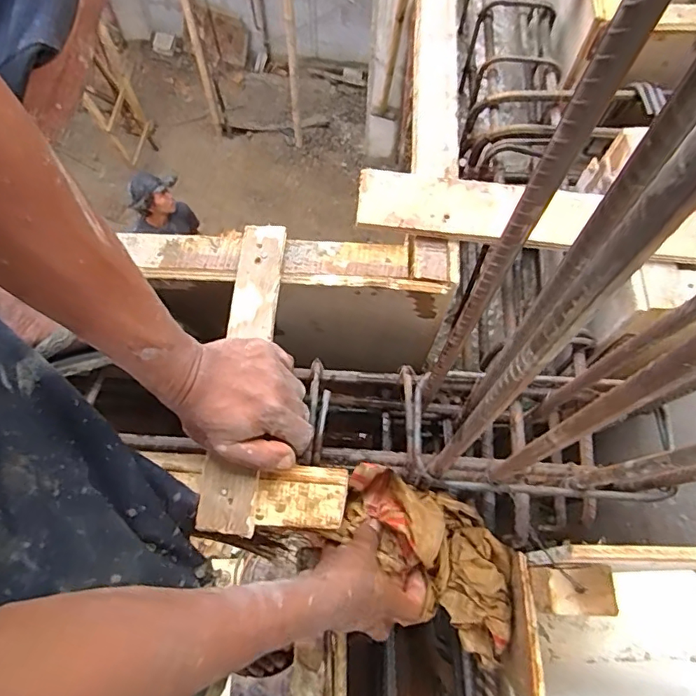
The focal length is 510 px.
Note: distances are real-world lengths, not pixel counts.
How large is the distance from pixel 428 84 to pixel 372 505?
0.486 meters

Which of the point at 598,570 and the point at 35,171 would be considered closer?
the point at 35,171

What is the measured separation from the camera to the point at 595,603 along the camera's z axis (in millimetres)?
442

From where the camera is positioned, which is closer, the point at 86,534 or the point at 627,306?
the point at 86,534

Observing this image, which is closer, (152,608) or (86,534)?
(152,608)

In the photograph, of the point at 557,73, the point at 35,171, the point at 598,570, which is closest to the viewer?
the point at 35,171

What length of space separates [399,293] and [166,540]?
0.988 ft

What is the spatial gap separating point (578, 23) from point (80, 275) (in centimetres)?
74.7

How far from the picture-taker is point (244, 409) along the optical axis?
39.9 cm

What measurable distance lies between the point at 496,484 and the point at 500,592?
117 millimetres

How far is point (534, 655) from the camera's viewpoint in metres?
0.468

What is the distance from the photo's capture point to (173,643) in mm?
308

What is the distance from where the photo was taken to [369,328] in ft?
1.956

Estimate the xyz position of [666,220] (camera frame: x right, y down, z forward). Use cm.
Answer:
(8.4, -3.3, 13.5)

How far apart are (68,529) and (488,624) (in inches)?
15.03

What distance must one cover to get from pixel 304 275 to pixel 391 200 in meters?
0.118

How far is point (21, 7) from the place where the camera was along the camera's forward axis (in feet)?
1.281

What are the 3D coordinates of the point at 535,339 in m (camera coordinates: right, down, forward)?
(0.079, -0.004, 0.217)

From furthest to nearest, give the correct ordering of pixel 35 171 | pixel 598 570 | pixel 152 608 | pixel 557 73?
pixel 557 73 > pixel 598 570 > pixel 152 608 > pixel 35 171

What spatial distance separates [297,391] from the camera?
450 millimetres

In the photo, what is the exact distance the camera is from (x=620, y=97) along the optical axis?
68.9 cm

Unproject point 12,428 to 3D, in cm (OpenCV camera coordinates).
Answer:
(-23.8, 5.7, 36.5)

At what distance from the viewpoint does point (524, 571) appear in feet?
1.635
